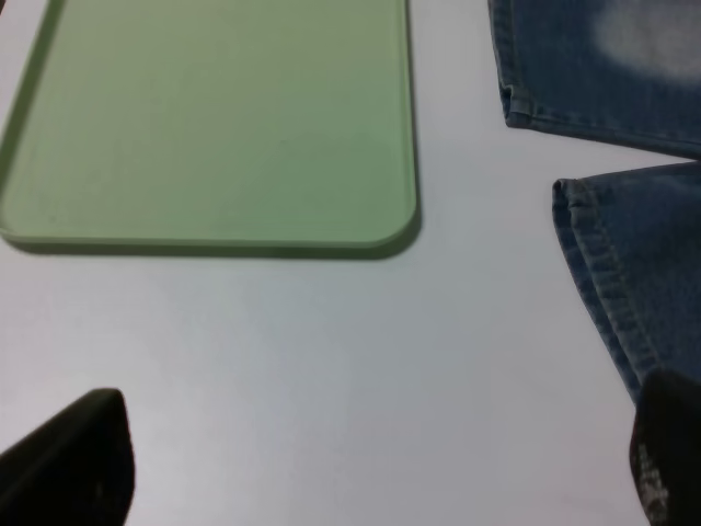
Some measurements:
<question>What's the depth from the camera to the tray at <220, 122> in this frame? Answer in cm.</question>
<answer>41 cm</answer>
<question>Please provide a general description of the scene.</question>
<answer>A pale green tray-like object and blue denim fabric with stitched edges rest on a smooth white surface. The denim lies along the right side, and the dark tips of a gripper are visible in the two lower corners.</answer>
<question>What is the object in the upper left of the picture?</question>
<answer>It is a pale green, flat, tray-like object with rounded corners.</answer>
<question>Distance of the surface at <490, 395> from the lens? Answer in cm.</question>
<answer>33 cm</answer>
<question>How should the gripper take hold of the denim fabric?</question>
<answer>Pinch a stitched edge gently but firmly.</answer>
